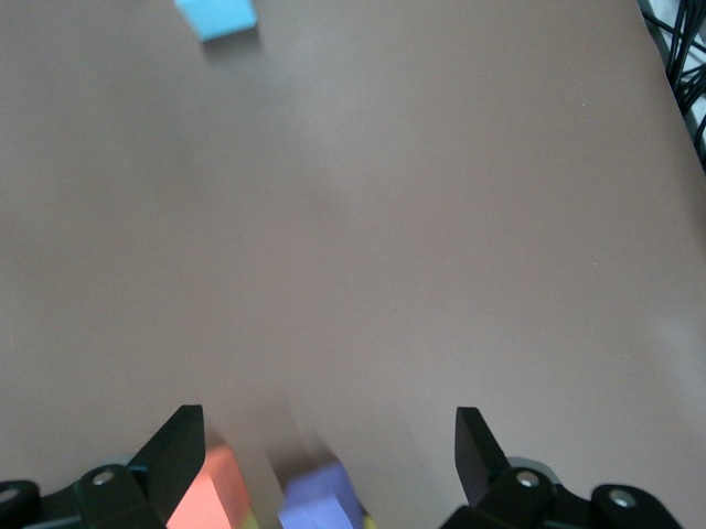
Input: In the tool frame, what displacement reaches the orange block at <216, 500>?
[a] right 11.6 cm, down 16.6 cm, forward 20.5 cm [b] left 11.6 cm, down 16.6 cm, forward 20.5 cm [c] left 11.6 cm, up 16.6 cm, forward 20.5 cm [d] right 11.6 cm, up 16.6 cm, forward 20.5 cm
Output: b
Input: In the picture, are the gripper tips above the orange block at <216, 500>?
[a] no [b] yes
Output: b
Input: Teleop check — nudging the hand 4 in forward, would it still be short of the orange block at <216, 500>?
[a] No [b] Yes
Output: b
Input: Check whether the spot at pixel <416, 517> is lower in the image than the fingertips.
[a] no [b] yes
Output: b
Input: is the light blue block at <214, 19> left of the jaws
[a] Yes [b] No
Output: a
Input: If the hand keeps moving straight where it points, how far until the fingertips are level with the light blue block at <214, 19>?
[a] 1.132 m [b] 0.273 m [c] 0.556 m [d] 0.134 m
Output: b
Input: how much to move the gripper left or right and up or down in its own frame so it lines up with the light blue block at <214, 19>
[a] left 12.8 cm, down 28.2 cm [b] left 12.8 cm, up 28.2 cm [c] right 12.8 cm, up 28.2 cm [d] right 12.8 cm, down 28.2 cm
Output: b
